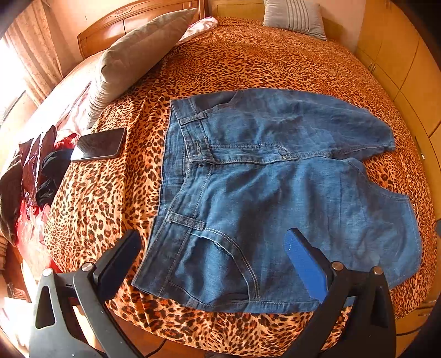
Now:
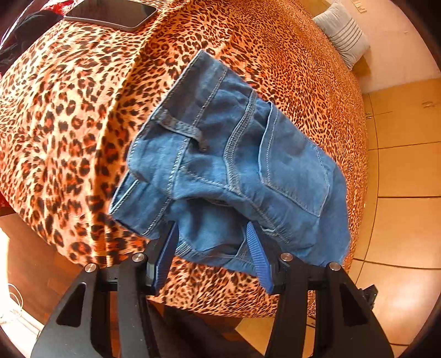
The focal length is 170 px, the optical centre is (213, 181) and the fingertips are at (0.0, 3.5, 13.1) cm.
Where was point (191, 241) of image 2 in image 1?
[196, 295]
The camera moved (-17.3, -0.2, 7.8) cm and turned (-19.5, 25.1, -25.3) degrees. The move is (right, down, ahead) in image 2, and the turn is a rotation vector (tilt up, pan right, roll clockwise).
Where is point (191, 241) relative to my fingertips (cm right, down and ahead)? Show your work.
Match in image 1: (196, 295)
Lens distortion: too large to triangulate
Estimated depth ≈ 15.1 cm
Right of the camera ≈ -2.1 cm
Down from the camera ≈ 5.6 cm
Offset = (right, down, depth) - fingertips = (-2.1, 5.6, 15.1) - (0.0, 3.5, 13.1) = (-2.1, 2.1, 2.0) cm
Is that point where the fingertips would close? no
